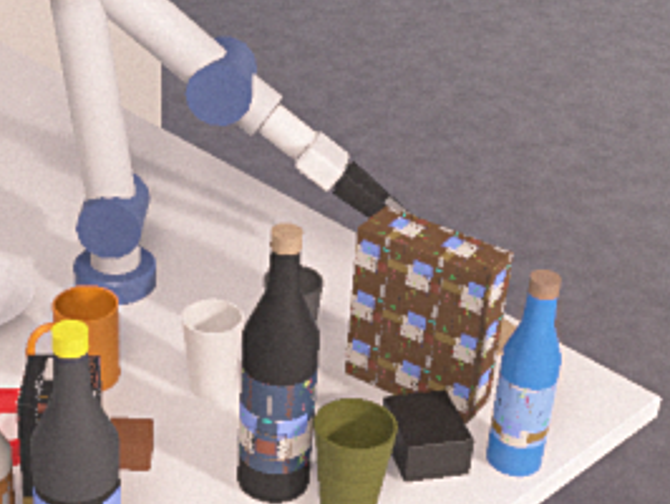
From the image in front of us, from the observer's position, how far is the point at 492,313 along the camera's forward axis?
1410 mm

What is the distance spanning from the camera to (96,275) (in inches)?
63.23

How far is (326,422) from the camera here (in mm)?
1309

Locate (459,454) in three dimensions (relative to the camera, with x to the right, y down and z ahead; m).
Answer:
(0.129, 0.211, 1.372)

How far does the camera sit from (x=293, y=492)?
1331 millimetres

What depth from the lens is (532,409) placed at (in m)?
1.348

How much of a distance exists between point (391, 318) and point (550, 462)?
22.9cm

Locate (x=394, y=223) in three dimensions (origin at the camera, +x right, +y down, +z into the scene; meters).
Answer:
(0.064, -0.032, 1.437)

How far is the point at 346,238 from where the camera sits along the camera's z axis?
179.4 centimetres

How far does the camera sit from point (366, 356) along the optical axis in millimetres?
1497

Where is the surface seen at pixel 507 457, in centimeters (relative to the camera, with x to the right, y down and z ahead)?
(18.0, 21.5, 138.4)

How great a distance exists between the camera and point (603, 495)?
2.766 metres

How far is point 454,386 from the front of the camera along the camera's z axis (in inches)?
56.76
